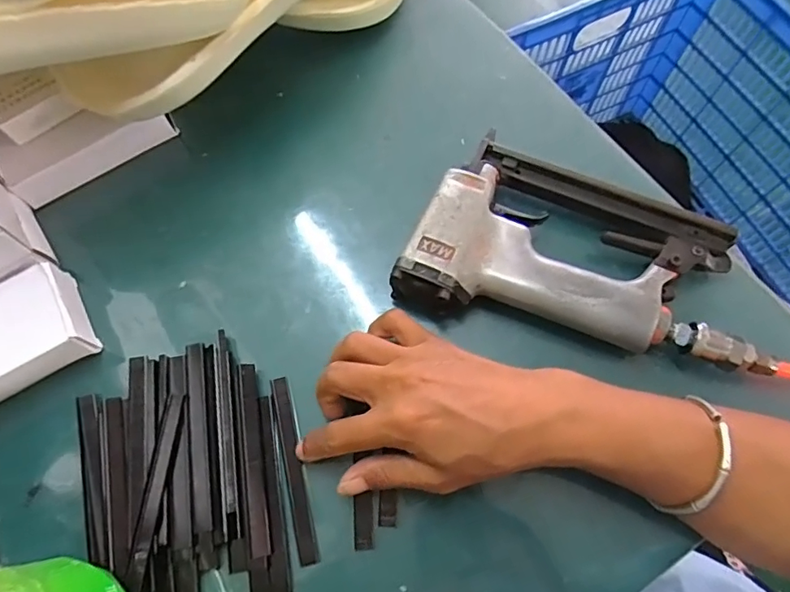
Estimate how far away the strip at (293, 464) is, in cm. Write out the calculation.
Edge pixels: (278, 378), (310, 564)
Actual span ≈ 11.5 cm
Span in pixels = √((310 − 278)² + (564 − 378)²) = 189 px
Focal length ≈ 510 px
Depth = focal length × actual span / span in pixels = 510 × 11.5 / 189 = 31.0 cm
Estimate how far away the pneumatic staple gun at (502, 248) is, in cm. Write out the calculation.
Edge pixels: (453, 169), (722, 271)
Actual span ≈ 18.9 cm
Span in pixels = √((722 − 453)² + (271 − 169)²) = 288 px
Depth = focal length × actual span / span in pixels = 510 × 18.9 / 288 = 33.5 cm
